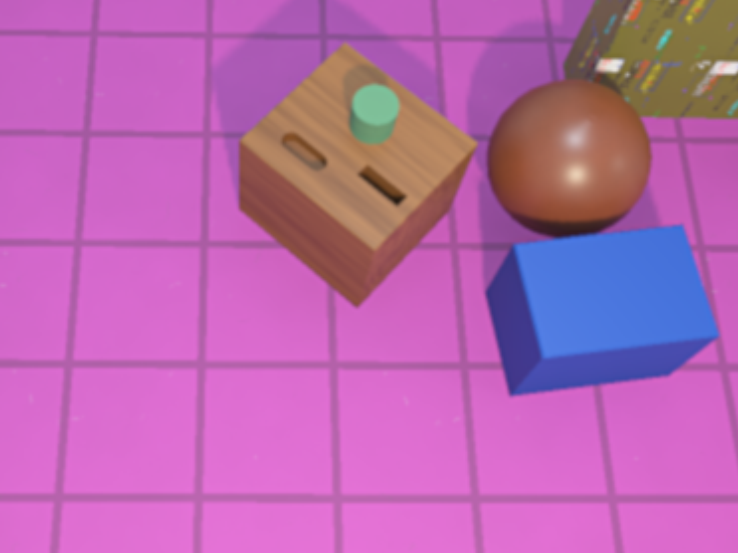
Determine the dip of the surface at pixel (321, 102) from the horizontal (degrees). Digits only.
0

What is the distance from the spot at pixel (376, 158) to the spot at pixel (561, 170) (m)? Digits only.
0.073

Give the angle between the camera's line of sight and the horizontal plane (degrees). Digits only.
66

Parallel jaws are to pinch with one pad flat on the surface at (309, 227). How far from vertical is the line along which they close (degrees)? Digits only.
90

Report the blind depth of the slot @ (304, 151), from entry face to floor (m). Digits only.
0.007

